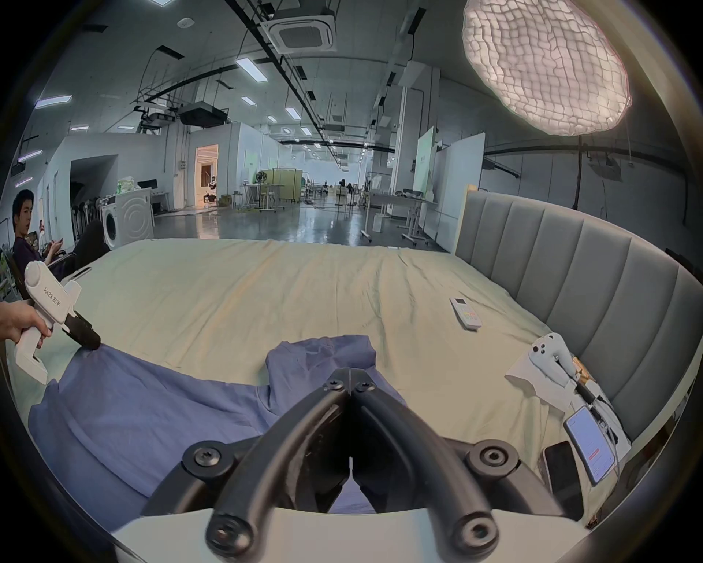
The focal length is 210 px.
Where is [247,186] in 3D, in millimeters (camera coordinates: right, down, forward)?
(-3381, -3069, 5741)

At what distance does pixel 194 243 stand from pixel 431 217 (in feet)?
12.411

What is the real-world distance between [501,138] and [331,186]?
6.864 m

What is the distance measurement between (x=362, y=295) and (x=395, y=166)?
5.798m

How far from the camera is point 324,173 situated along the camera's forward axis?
20.817ft

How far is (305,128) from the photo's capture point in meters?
5.933

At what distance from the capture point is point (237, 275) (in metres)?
0.556

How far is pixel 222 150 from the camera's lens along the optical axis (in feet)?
16.892

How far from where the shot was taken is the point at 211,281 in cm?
50.5

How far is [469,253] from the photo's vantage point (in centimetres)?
86.3

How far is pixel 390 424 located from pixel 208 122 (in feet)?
27.342

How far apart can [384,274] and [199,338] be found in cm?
54.8

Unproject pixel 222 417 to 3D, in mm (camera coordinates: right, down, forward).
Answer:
(-166, 174, 196)

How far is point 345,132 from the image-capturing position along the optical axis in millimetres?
6144

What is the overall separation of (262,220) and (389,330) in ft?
14.480

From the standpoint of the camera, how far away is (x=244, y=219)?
4.151 metres

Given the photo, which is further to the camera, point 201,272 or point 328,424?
point 201,272

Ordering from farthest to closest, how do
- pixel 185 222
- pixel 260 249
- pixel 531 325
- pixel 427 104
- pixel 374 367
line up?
pixel 427 104, pixel 185 222, pixel 260 249, pixel 531 325, pixel 374 367

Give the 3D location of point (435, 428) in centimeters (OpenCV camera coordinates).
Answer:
(11.2, 19.6, 21.9)

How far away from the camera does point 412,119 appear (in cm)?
449.9

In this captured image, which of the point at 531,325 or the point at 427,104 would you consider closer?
the point at 531,325

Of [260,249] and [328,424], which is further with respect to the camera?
[260,249]

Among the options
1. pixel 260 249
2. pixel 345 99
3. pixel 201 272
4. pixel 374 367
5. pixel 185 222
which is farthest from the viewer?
pixel 345 99
